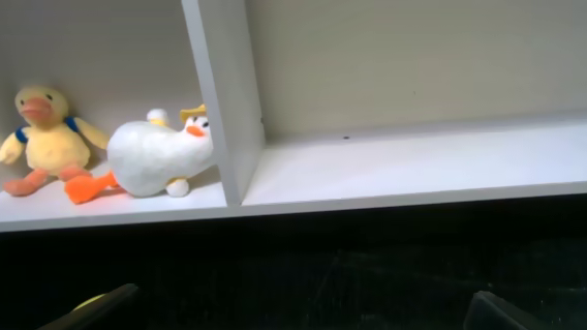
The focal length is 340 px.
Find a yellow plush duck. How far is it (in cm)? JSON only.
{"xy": [56, 149], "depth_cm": 39.6}
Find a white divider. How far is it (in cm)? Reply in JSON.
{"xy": [217, 22], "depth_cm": 28.9}
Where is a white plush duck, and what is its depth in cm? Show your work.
Location: (159, 155)
Edges: (135, 123), (141, 196)
Size in pixels = √((141 - 135)² + (196 - 123)²) = 73 px
True size ≈ 7.3 cm
Depth = focal length × true size / size in pixels = 340 × 7.3 / 73 = 34.0 cm
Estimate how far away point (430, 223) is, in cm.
40.4
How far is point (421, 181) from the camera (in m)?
0.326
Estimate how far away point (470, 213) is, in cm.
40.9
